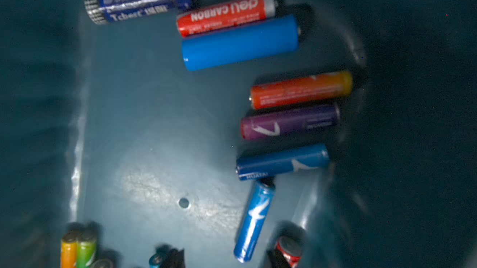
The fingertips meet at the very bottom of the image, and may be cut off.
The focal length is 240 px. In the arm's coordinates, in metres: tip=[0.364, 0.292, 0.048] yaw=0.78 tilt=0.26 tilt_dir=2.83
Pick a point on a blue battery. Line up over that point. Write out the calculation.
Blue battery: at (253, 219)
Going straight down, the gripper lands at: (228, 209)
Gap right in the image ~ 0.013 m
Gap up in the image ~ -0.001 m
Image right, in the arm's axes = (cos(yaw), sin(yaw)) = (cos(0.78), sin(0.78)) = (0.711, 0.703)
Image up, in the arm's axes = (-sin(yaw), cos(yaw)) = (-0.703, 0.711)
Move = gap right * image right + gap up * image up = 0.013 * (0.711, 0.703) + (-0.001) * (-0.703, 0.711) = (0.010, 0.008) m
Goal = tip + move = (0.364, 0.292) + (0.010, 0.008) = (0.374, 0.300) m
Distance to move = sqrt(0.010**2 + 0.008**2) = 0.013 m
Lined up before the move (within 0.02 m)? 0.013 < 0.02, so yes
